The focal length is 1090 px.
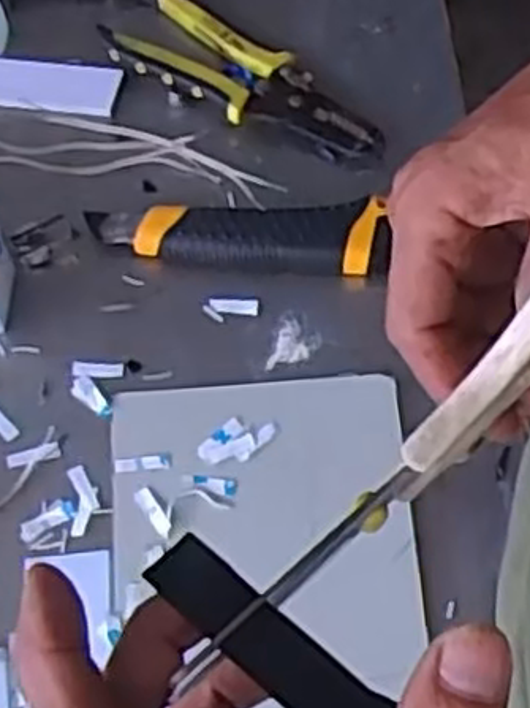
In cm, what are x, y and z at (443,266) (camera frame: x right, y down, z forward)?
(5.6, -2.7, 33.6)

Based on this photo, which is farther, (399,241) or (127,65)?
(127,65)

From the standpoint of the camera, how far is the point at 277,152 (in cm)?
60.6

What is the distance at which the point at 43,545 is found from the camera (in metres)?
0.511

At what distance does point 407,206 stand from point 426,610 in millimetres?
227

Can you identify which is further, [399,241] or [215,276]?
[215,276]

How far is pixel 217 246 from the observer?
56.5cm

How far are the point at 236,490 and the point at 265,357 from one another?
0.238 feet

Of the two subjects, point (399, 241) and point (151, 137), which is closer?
point (399, 241)

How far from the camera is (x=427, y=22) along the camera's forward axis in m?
0.644

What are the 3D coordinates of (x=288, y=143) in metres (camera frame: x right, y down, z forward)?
(0.014, -0.117, 0.605)

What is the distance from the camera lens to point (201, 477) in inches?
20.46

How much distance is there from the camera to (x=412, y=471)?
29.9cm

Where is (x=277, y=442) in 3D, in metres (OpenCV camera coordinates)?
(0.006, 0.043, 0.526)

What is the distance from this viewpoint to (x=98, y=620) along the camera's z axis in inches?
19.33

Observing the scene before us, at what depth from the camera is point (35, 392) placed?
1.793 ft

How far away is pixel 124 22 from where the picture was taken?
657 mm

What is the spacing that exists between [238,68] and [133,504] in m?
0.262

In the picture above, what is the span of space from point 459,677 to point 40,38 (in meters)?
0.514

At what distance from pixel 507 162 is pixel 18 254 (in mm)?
326

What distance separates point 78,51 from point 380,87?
177 millimetres
